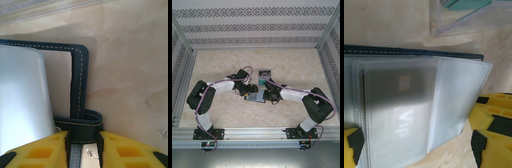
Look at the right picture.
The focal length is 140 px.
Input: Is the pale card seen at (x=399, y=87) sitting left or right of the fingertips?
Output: Left.
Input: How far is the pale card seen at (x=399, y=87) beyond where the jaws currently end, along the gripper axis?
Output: Roughly 14mm.
